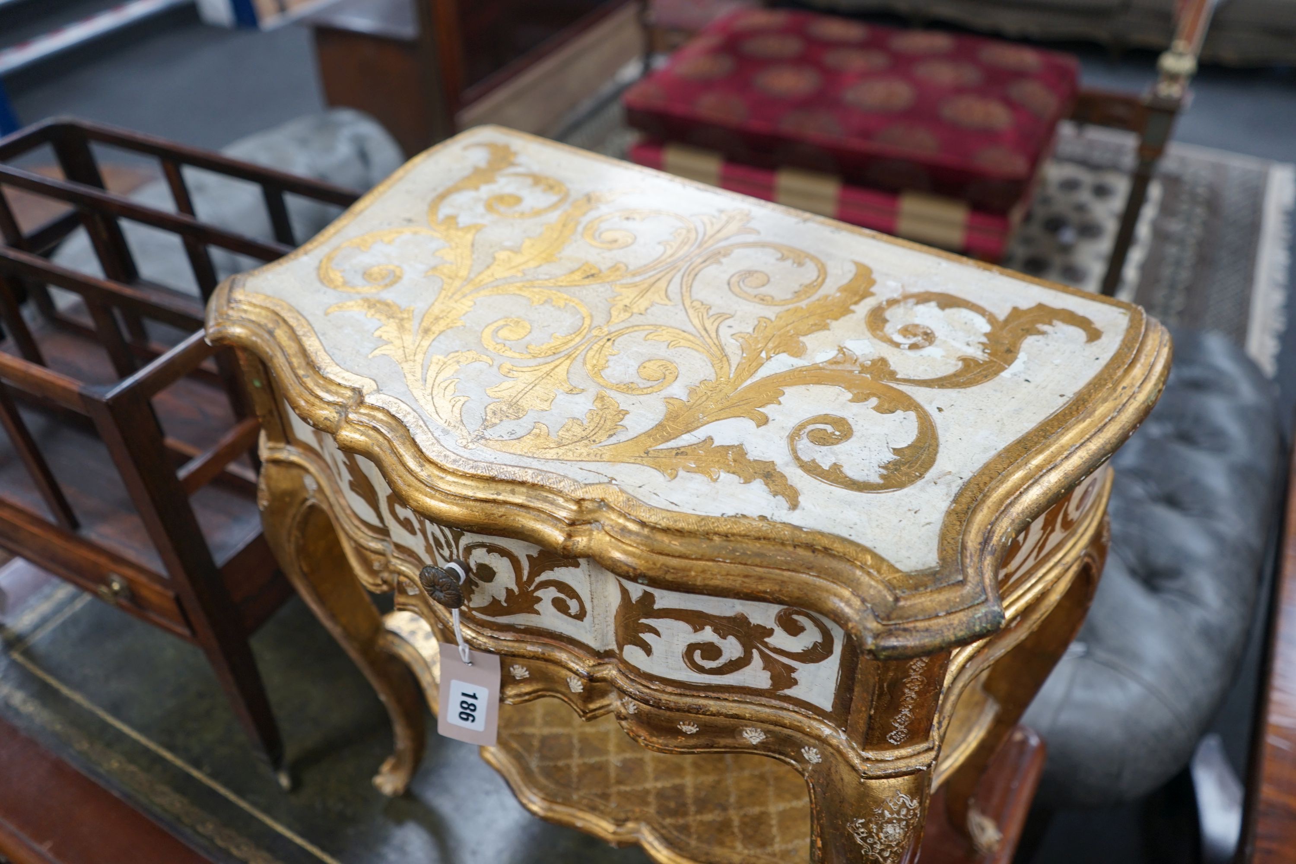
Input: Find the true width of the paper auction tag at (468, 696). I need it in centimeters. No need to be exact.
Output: My estimate is 3 cm.
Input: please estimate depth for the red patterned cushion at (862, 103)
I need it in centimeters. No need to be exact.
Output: Maybe 145 cm.
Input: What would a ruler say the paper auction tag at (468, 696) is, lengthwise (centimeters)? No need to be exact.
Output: That's around 5 cm.
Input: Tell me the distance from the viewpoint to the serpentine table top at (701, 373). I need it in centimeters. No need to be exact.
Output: 58 cm.
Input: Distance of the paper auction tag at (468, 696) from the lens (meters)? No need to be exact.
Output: Maybe 0.62 m.
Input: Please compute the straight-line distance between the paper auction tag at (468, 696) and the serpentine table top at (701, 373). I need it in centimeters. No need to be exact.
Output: Around 20 cm.
